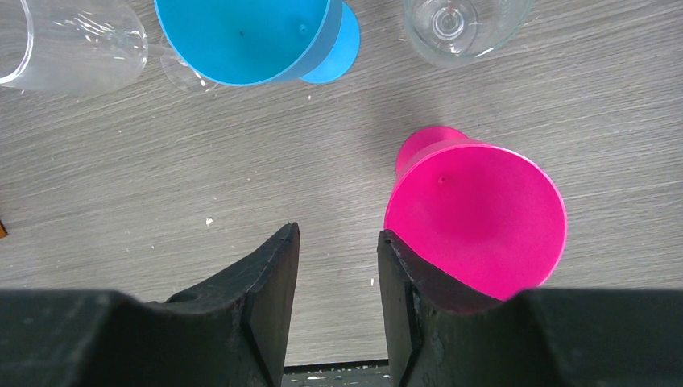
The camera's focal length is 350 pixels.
Question: What's farther from the viewpoint: point (588, 69) or point (123, 257)?
Answer: point (123, 257)

Question: please estimate depth for point (502, 200)
I need it in millimetres. Leave out the unit.
Answer: 181

Question: Give the depth of point (481, 47) relative to the camera. I need it in millimetres. Leave out the unit.
Answer: 284

Question: What's the range from the camera to point (417, 197) (millimetres)? Leave out the unit.
Answer: 189

Question: How far does the camera sit from point (148, 83) (millimetres)? Leave out the unit.
Answer: 343

